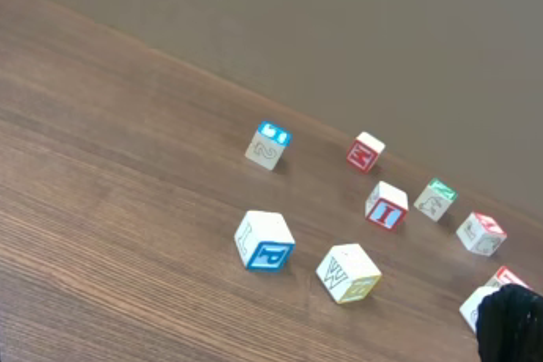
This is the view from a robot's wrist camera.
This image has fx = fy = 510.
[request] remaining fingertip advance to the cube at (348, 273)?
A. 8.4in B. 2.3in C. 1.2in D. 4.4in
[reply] A. 8.4in
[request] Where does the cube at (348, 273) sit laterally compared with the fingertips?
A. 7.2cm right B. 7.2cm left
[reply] A. 7.2cm right
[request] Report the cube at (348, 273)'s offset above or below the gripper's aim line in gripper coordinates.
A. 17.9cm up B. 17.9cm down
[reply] B. 17.9cm down
